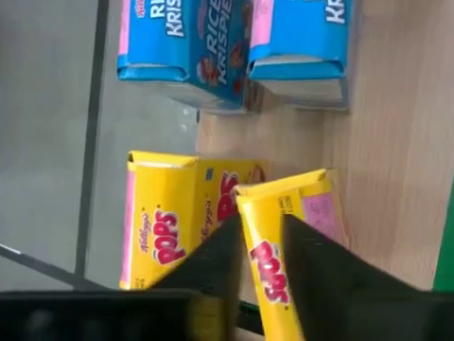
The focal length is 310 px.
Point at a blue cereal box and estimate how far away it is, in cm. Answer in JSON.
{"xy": [300, 58], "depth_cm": 11.7}
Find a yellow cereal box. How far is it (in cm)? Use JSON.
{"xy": [180, 185], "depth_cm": 13.8}
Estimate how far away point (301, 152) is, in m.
0.240
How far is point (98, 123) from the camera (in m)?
1.563
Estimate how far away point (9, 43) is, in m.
1.786
